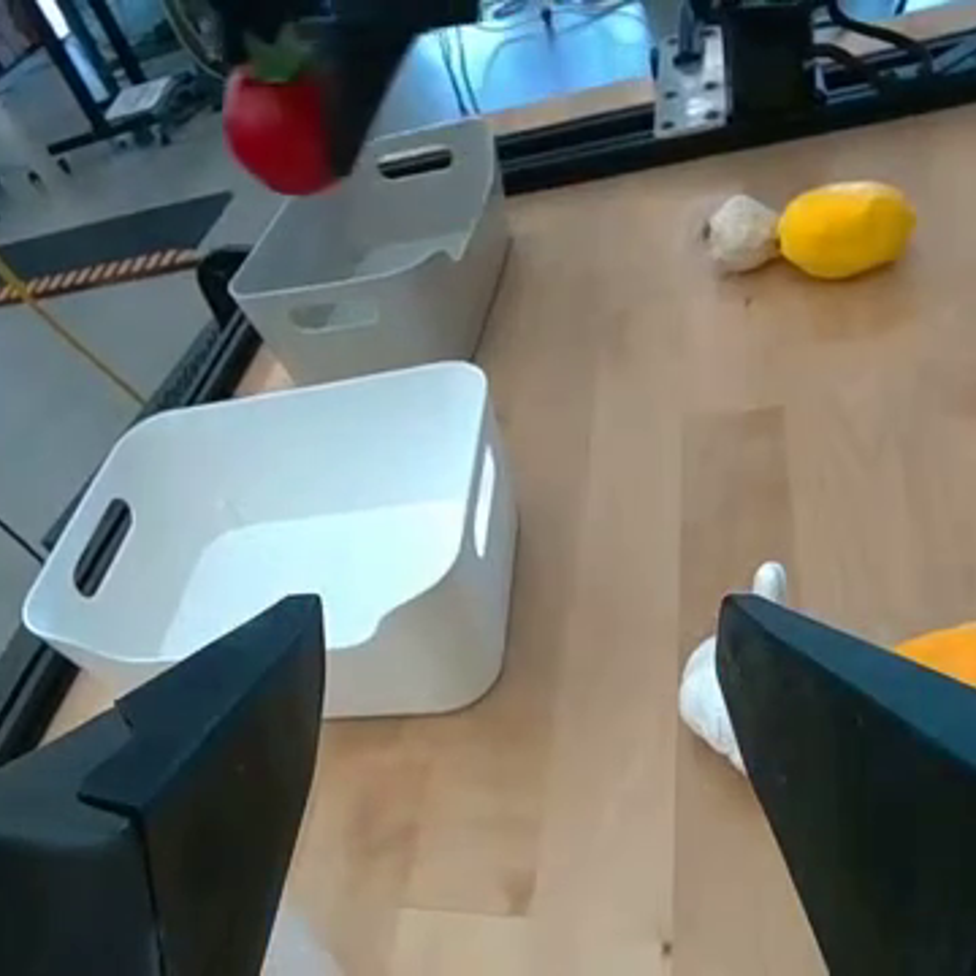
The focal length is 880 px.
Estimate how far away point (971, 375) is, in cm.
40.2
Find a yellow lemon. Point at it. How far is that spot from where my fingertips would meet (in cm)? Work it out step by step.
Where the fingertips would meet: at (527, 650), depth: about 11.0 cm
Yellow lemon: at (847, 226), depth: about 45.7 cm
Ahead = object depth - fingertip depth = 45.7 - 11.0 = 34.7 cm
Right of the fingertips: about 19.9 cm
Down from the fingertips: about -16.0 cm
Distance = sqrt(ahead^2 + right^2 + down^2) = sqrt(34.7^2 + 19.9^2 + (-16.0)^2) = 43.1 cm
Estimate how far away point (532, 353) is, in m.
0.524
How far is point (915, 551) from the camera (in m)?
0.346
